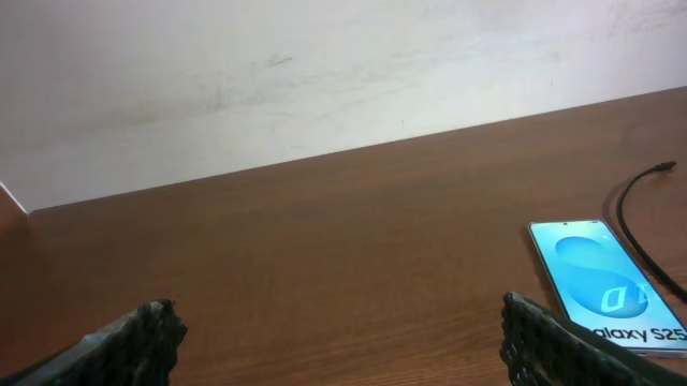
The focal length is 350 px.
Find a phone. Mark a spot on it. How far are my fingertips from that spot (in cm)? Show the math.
Where the fingertips would meet: pixel (340, 316), depth ≈ 9.5 cm
Phone: pixel (612, 301), depth ≈ 26.7 cm
Forward = object depth - fingertip depth = 26.7 - 9.5 = 17.2 cm
Right of the fingertips ≈ 20.8 cm
Down from the fingertips ≈ 5.0 cm
Straight-line distance = sqrt(forward^2 + right^2 + down^2) = sqrt(17.2^2 + 20.8^2 + 5.0^2) = 27.4 cm
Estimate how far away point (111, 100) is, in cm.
53.8
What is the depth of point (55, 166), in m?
0.581
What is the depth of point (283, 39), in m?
0.526
